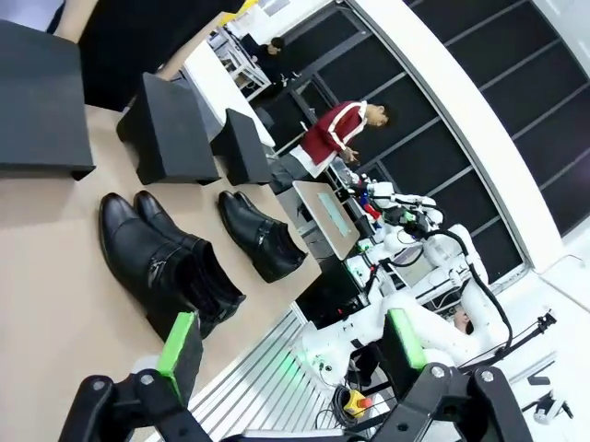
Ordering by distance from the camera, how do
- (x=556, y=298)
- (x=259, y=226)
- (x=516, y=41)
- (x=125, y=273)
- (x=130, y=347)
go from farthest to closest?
(x=516, y=41) → (x=556, y=298) → (x=259, y=226) → (x=125, y=273) → (x=130, y=347)

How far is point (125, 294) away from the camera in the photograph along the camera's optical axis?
446 mm

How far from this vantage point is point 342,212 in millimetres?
2922

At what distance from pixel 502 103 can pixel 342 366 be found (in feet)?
13.352

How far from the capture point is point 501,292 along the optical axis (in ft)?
12.597

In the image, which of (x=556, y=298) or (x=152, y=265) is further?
(x=556, y=298)

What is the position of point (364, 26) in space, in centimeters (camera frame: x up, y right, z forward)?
(288.8, 101.9, 415.5)

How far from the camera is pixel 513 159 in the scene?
3.530 metres

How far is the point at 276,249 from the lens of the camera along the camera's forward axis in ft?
2.686

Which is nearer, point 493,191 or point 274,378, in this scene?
point 274,378

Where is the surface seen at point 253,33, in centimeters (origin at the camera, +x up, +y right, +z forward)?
(285.0, -60.4, 435.5)

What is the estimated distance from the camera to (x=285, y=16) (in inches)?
164.33

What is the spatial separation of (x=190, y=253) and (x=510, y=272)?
475.5 centimetres

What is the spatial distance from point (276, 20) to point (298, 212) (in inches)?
137.05

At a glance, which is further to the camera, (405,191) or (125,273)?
(405,191)

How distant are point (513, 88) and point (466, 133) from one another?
95.6 centimetres

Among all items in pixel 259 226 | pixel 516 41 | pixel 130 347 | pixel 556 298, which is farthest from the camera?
pixel 516 41

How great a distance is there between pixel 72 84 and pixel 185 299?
385 mm

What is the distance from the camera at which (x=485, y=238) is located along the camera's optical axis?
13.340 ft

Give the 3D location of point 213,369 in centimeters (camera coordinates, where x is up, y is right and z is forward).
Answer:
(-23.8, -13.4, 51.0)

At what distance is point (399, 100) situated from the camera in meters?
4.259

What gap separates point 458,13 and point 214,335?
15.925 feet

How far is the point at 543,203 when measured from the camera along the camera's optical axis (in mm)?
3406
